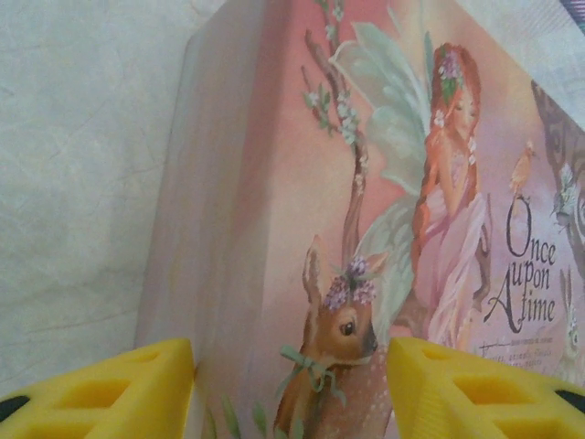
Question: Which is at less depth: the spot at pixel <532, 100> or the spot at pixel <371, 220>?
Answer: spot at pixel <371, 220>

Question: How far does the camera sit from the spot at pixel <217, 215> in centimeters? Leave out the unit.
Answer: 9.7

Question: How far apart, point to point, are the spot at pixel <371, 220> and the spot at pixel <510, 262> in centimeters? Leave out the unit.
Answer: 8.7

